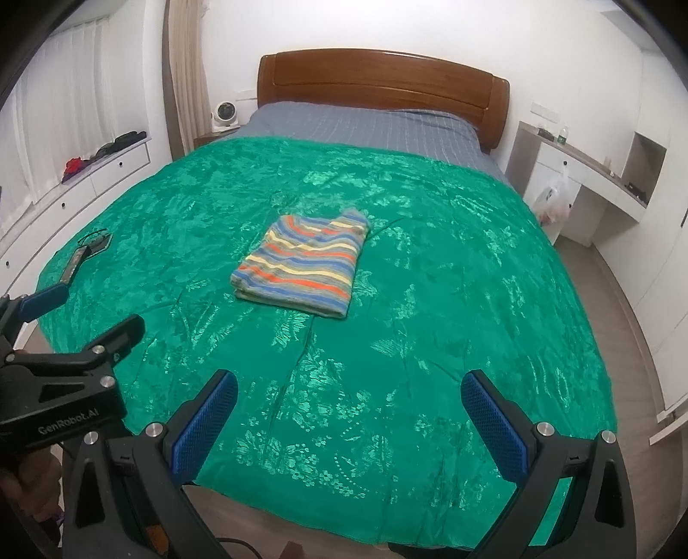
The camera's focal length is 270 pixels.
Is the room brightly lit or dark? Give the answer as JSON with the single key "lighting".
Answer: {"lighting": "bright"}
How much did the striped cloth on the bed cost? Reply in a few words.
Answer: Can't tell from the photo.
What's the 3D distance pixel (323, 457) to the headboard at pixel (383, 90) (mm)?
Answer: 1951
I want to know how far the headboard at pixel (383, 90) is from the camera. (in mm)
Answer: 1389
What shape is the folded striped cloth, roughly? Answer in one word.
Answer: Rectangle
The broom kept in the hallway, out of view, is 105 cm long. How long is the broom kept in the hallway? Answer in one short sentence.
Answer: The broom is 105 cm long.
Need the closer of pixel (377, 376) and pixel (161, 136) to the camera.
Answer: pixel (377, 376)
